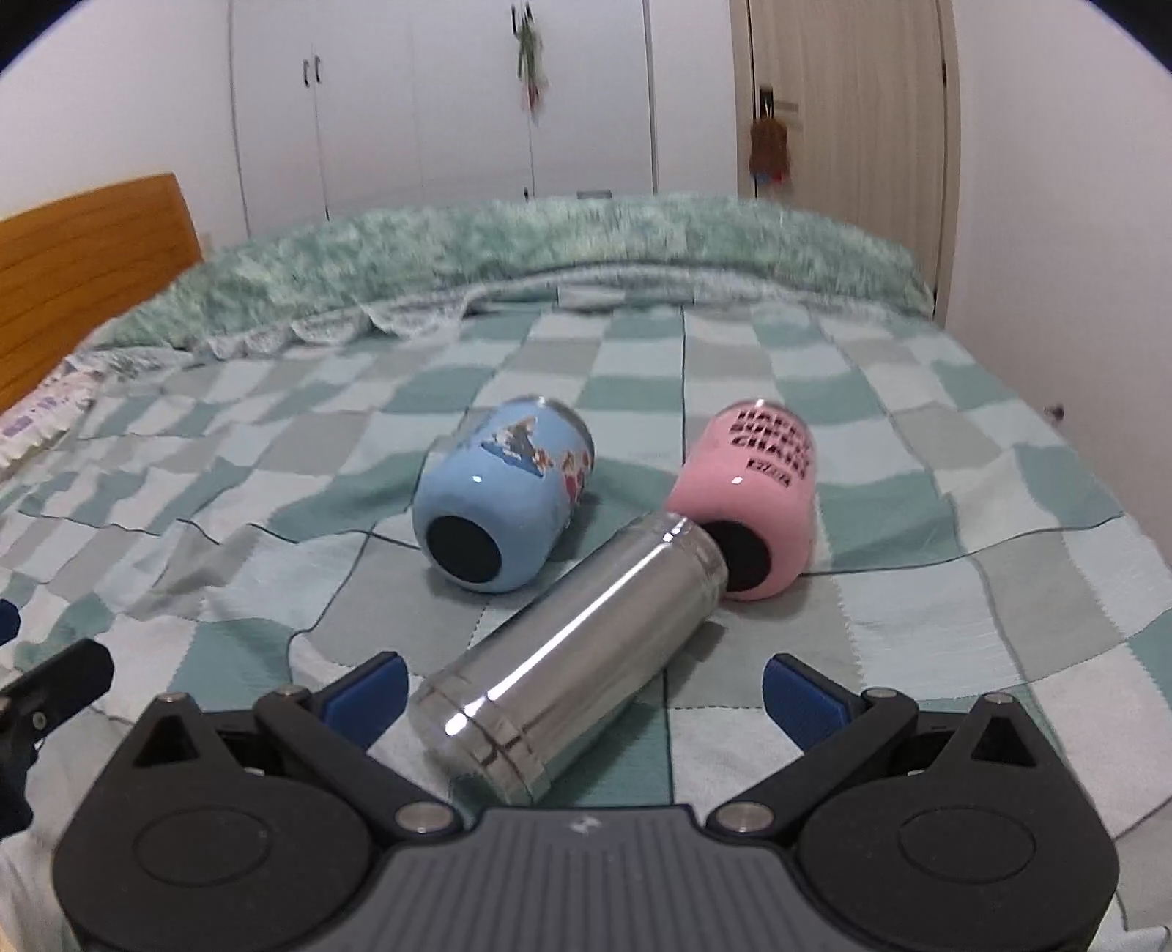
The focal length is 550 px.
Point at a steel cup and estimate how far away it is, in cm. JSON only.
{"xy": [572, 659], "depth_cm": 19.6}
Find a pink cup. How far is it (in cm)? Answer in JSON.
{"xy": [754, 504], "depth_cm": 25.2}
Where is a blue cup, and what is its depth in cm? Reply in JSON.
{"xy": [502, 499], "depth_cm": 27.0}
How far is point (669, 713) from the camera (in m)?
0.23
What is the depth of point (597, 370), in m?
0.56
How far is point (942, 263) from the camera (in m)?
1.65
